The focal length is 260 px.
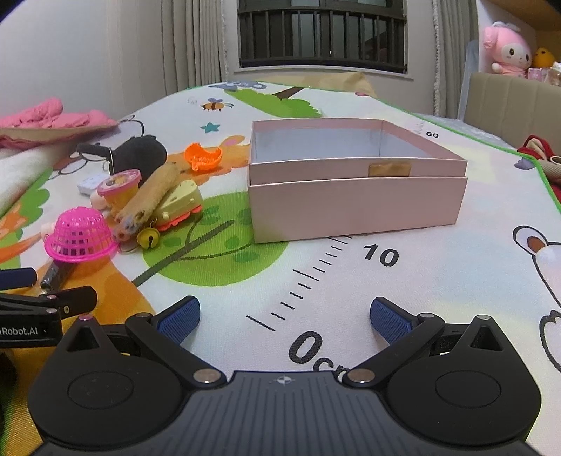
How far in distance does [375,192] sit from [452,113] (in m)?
2.180

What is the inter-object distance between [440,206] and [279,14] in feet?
7.340

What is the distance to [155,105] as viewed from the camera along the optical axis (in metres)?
0.605

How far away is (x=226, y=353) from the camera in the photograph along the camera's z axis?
0.419 ft

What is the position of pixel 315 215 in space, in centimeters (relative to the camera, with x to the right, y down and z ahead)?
(2.4, -1.6, 20.1)

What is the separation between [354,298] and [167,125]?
1.887 ft

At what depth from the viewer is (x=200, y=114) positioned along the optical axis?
0.564 meters

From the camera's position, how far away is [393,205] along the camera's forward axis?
0.203 metres

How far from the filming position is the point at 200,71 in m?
1.664

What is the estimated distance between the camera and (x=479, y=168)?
0.373 m

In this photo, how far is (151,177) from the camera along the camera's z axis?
243 millimetres

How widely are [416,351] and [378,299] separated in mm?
65

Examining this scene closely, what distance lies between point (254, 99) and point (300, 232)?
58.4cm

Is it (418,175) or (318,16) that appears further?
(318,16)

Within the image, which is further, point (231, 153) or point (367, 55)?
point (367, 55)

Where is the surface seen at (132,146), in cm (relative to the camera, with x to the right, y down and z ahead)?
(-20.2, -12.0, 29.0)

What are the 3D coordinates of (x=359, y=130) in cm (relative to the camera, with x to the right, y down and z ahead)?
(11.0, -15.7, 35.3)

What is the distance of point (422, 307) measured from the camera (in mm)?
145

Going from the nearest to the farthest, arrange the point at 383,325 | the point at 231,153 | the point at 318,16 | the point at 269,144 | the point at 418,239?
1. the point at 383,325
2. the point at 418,239
3. the point at 269,144
4. the point at 231,153
5. the point at 318,16

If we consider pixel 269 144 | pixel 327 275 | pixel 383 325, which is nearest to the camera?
pixel 383 325

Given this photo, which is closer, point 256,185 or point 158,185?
point 256,185

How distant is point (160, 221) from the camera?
0.717ft

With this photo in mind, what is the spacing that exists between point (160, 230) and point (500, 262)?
1.042ft
